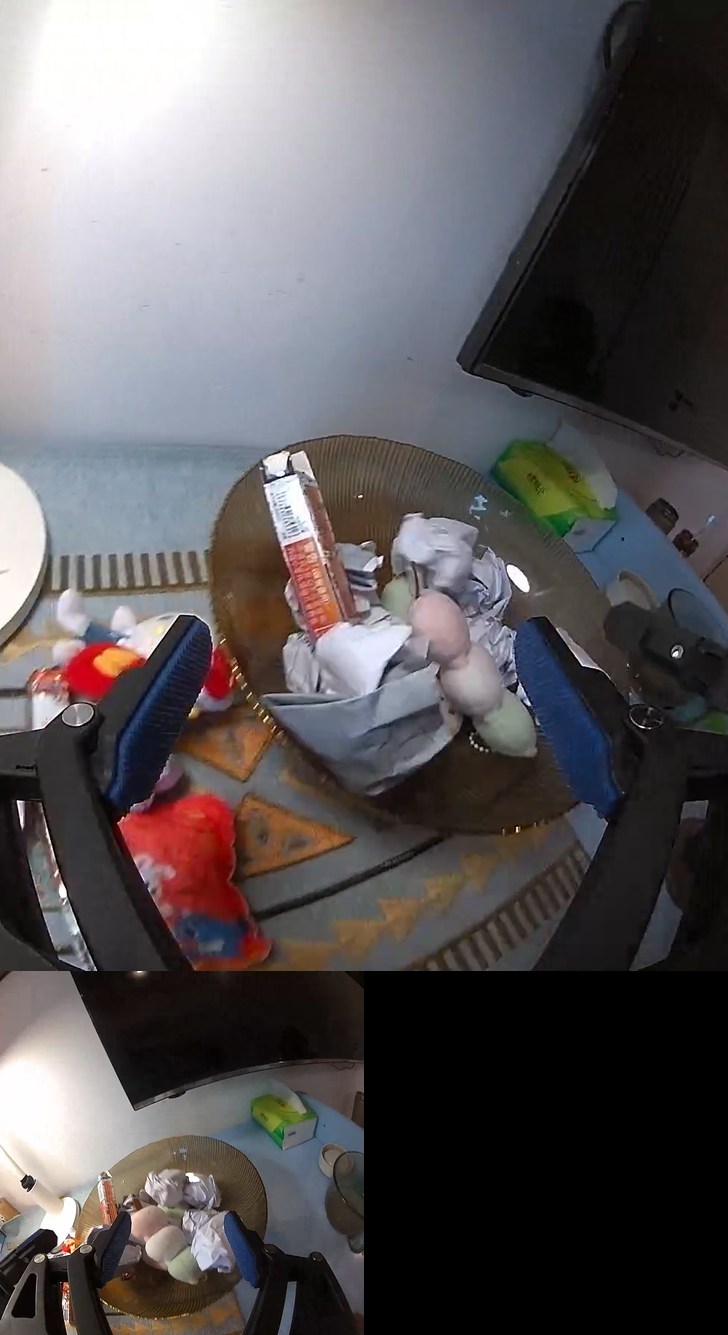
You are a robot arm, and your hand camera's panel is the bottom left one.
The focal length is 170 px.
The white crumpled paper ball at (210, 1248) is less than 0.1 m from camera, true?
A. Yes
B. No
B.

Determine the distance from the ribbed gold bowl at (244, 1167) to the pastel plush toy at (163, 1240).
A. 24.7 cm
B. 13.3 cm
B.

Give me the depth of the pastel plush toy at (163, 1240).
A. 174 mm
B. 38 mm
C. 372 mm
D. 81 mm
A.

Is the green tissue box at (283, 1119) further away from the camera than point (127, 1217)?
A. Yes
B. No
A.

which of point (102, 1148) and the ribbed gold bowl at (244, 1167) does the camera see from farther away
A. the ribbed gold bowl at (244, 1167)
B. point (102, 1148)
B.

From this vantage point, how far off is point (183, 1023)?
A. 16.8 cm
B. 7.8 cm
A.

